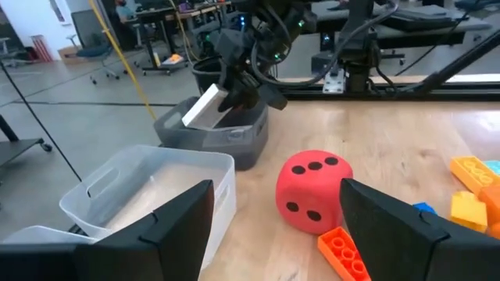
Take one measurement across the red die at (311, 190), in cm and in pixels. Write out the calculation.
Actual span ~ 10.3 cm
Edge pixels: (302, 230), (321, 151)
Span in the image = sqrt((321 - 302)**2 + (230 - 151)**2) = 81 px
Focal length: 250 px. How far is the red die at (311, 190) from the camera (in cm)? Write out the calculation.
Depth = focal length * actual span / span in the image = 250 * 10.3 / 81 = 31.8 cm
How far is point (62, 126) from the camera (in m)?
2.847
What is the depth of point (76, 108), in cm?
331.7
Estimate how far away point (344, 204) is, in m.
0.102
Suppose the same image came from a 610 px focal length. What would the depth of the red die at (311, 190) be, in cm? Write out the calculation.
Depth = focal length * actual span / span in the image = 610 * 10.3 / 81 = 77.6 cm
